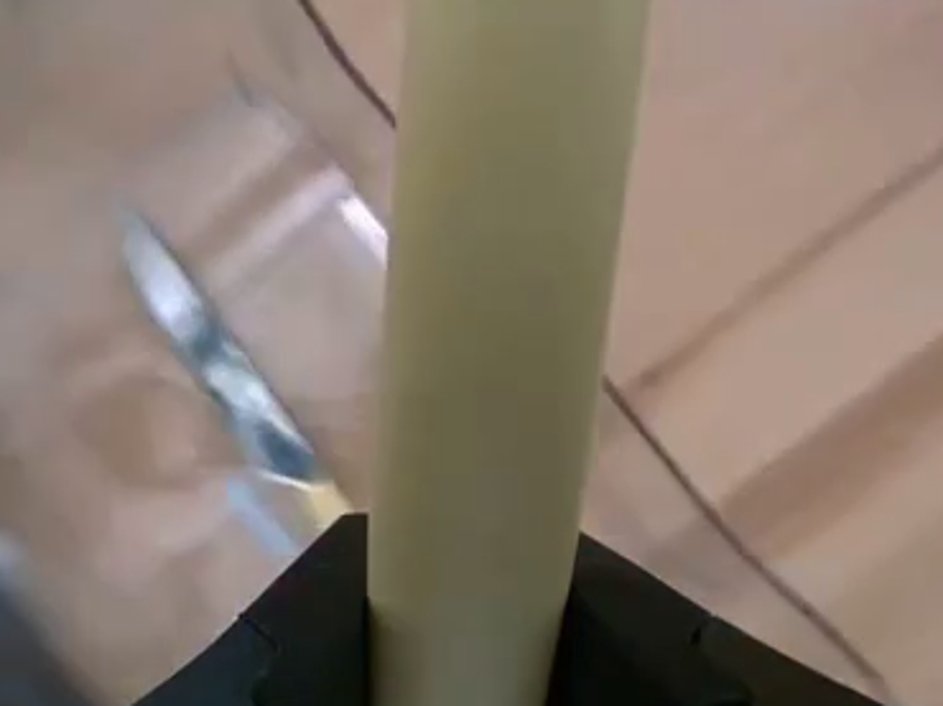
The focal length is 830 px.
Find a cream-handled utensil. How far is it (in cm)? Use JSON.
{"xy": [508, 327], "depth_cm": 6.9}
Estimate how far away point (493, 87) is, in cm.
6.3
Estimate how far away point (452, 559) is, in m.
0.076
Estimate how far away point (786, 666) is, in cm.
6.5
